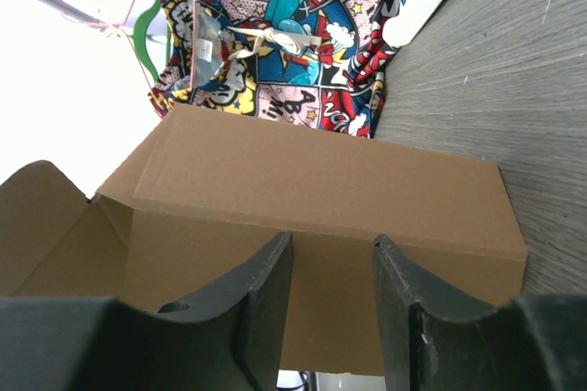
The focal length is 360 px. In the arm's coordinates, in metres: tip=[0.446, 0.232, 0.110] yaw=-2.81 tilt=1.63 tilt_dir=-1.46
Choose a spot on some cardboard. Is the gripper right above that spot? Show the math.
Cardboard: at (230, 178)
Where the gripper would land: (330, 239)
Offset right in the image: about 0.004 m
Offset up in the image: about 0.021 m
Image right, in the arm's axes = (cos(yaw), sin(yaw)) = (cos(-2.81), sin(-2.81)) = (-0.946, -0.326)
Image up, in the arm's axes = (-sin(yaw), cos(yaw)) = (0.326, -0.946)
Move = offset right * image right + offset up * image up = 0.004 * (-0.946, -0.326) + 0.021 * (0.326, -0.946) = (0.003, -0.021) m
Target = tip + move = (0.446, 0.232) + (0.003, -0.021) = (0.449, 0.211) m
Length of the move = sqrt(0.003^2 + (-0.021)^2) = 0.021 m
Lined up (within 0.02 m)? 0.021 >= 0.02, so no
